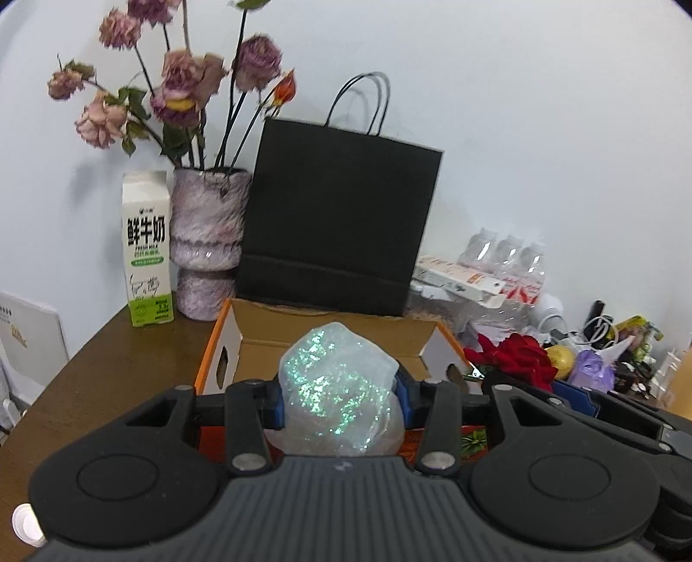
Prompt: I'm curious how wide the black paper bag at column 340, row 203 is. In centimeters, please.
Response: 25.5

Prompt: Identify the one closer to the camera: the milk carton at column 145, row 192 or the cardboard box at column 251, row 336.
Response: milk carton

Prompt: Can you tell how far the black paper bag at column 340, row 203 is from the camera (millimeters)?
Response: 442

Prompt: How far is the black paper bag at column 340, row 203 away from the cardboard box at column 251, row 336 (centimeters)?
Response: 23.7

